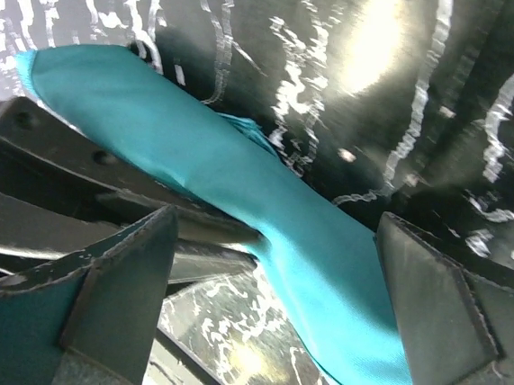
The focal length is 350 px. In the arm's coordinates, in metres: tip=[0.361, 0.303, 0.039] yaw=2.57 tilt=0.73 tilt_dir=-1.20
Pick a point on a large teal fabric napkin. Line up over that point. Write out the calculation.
Large teal fabric napkin: at (316, 254)
Where the gripper would land: (309, 192)
Error right in the picture ≈ 0.025 m
Error up in the picture ≈ -0.003 m
Picture right, in the arm's axes = (cos(yaw), sin(yaw)) = (cos(2.57), sin(2.57)) = (-0.841, 0.541)
Picture up, in the arm's axes = (-sin(yaw), cos(yaw)) = (-0.541, -0.841)
Move = error right · picture right + error up · picture up = 0.025 · (-0.841, 0.541) + (-0.003) · (-0.541, -0.841) = (-0.019, 0.016) m
Target = tip + move = (0.361, 0.303) + (-0.019, 0.016) = (0.342, 0.319) m
Length of the move = √((-0.019)² + 0.016²) = 0.025 m
Lined up before the move (within 0.02 m)? 0.025 ≥ 0.02, so no
